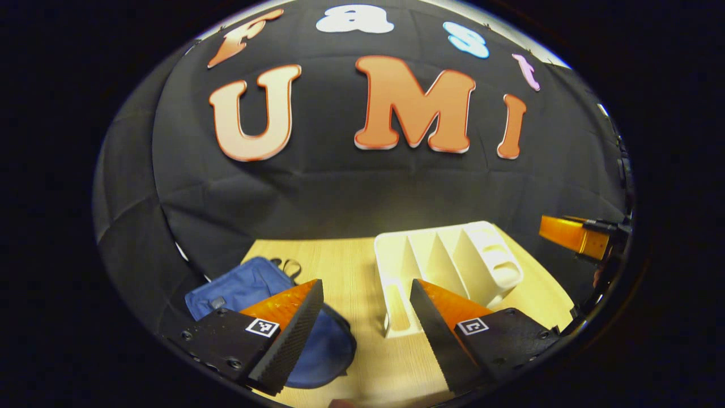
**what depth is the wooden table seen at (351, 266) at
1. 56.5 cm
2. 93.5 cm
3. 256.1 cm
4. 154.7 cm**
1.

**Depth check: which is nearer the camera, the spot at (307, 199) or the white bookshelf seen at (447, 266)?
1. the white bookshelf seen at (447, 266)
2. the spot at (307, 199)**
1.

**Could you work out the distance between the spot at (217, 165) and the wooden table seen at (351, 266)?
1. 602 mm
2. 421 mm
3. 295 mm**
1.

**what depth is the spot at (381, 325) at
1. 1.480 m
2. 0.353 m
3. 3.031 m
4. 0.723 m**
2.

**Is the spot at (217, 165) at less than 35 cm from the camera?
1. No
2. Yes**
1.

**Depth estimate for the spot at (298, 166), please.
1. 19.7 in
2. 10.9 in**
1.

